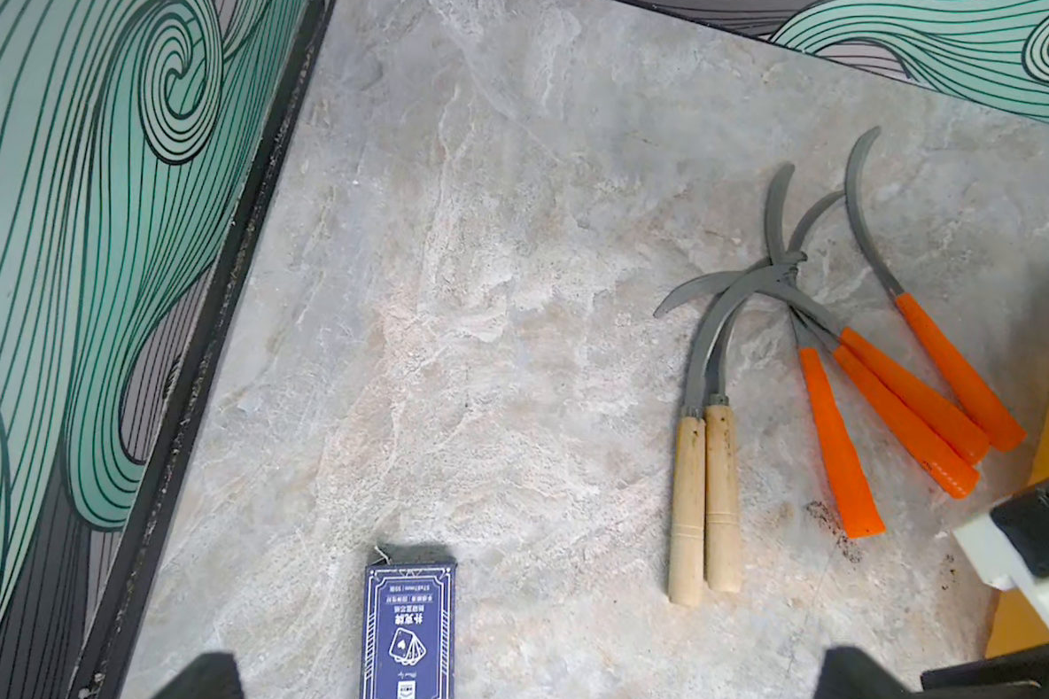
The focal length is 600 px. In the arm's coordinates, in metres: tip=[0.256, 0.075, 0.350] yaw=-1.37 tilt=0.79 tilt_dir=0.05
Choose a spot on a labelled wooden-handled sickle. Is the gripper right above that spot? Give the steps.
Labelled wooden-handled sickle: pixel (725, 551)
Spot straight below the gripper: (456, 565)
Offset right in the picture ≈ 0.191 m
Offset up in the picture ≈ 0.007 m
Picture right, in the arm's axes = (cos(yaw), sin(yaw)) = (cos(-1.37), sin(-1.37)) = (0.199, -0.980)
Picture up, in the arm's axes = (-sin(yaw), cos(yaw)) = (0.980, 0.199)
Move = offset right * picture right + offset up * picture up = 0.191 * (0.199, -0.980) + 0.007 * (0.980, 0.199) = (0.045, -0.186) m
Goal = tip + move = (0.256, 0.075) + (0.045, -0.186) = (0.301, -0.111) m
Length of the move = sqrt(0.045^2 + (-0.186)^2) = 0.191 m
Lined up (within 0.02 m)? 0.191 >= 0.02, so no
